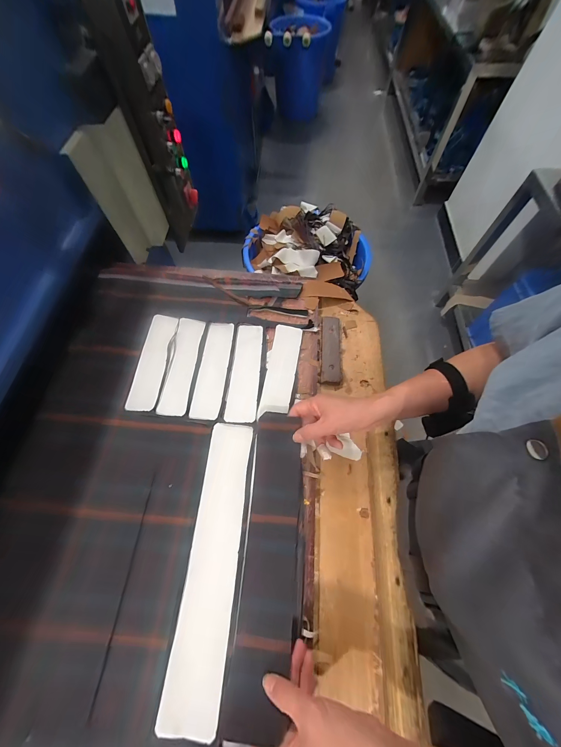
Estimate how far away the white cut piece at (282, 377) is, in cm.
52.1
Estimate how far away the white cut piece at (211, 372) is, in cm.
51.6
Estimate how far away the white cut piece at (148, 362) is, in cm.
52.0
